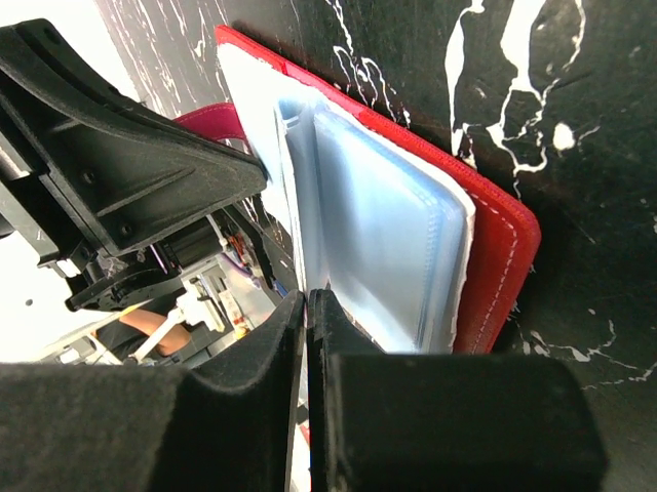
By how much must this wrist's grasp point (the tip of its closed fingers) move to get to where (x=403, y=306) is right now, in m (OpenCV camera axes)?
(0.031, 0.001, -0.023)

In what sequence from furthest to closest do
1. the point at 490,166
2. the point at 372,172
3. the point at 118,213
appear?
the point at 118,213
the point at 372,172
the point at 490,166

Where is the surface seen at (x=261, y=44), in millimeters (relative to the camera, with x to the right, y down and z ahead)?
(-26, -78, 153)

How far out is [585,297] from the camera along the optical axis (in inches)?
3.25

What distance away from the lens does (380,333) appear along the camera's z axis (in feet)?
0.519

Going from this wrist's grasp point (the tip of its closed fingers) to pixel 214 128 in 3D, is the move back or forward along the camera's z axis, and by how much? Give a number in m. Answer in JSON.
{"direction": "forward", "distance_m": 0.065}

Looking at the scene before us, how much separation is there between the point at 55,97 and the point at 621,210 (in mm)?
187

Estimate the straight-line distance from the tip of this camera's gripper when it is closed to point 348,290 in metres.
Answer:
0.023

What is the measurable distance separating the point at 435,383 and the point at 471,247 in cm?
6.7

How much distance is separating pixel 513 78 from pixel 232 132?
6.76 inches

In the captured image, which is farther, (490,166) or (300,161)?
(300,161)

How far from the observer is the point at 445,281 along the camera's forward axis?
0.101 m

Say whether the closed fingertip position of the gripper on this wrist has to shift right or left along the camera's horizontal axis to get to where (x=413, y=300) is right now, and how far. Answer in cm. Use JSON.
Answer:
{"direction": "right", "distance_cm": 3.3}

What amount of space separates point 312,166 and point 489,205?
65 millimetres

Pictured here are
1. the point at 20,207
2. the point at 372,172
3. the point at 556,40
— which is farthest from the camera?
the point at 20,207

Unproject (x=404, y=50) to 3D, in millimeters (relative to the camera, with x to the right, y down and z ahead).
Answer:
(17, -46, 92)

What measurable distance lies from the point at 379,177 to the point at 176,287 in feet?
1.109

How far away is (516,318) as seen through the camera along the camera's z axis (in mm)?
104

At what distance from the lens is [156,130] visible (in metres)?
0.183

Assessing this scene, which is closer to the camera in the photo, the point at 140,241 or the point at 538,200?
the point at 538,200

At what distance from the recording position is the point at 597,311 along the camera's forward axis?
8.1 centimetres

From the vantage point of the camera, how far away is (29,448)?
0.029 meters

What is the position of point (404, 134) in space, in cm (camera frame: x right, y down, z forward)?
(1.9, -2.9, 10.1)

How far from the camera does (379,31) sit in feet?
0.314

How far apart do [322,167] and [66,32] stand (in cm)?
55.2

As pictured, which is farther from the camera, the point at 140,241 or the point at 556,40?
the point at 140,241

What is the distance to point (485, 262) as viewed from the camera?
0.093 meters
